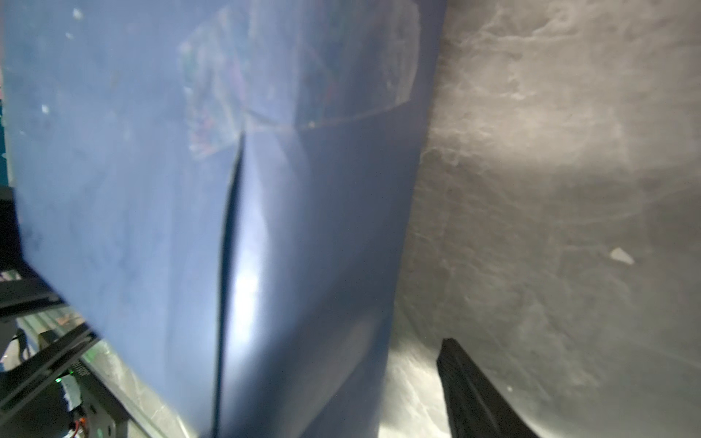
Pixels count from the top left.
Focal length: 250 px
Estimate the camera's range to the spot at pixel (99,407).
0.258 meters
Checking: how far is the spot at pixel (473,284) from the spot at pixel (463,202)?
0.032 meters
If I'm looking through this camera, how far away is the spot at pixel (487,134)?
0.093 meters
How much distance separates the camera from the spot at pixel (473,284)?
0.100 meters
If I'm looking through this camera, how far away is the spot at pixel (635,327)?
0.080 meters
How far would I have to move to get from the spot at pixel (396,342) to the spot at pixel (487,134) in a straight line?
0.095 meters
